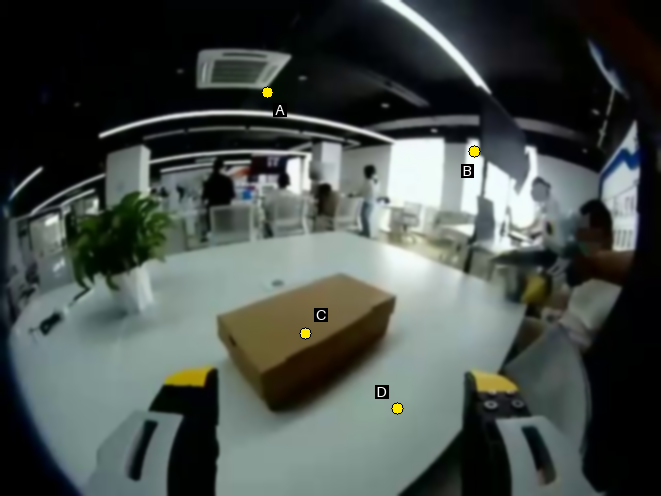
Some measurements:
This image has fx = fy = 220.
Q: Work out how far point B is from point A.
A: I get 416.7 cm.
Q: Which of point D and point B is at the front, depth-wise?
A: The nearer one is point D.
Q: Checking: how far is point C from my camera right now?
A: Looks like 30.3 cm.
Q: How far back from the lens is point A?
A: About 268.9 cm from the camera.
